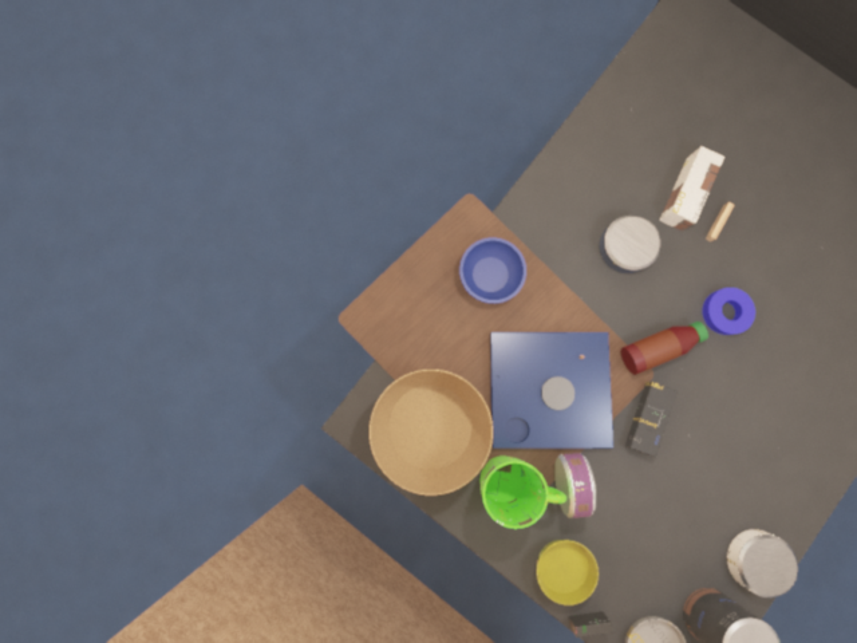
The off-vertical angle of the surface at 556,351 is 90°.
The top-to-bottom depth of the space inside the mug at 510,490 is 10.7 cm.
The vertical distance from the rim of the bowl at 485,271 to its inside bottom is 3.2 cm.
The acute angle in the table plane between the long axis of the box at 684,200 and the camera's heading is 22°.
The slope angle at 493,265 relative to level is 1°.
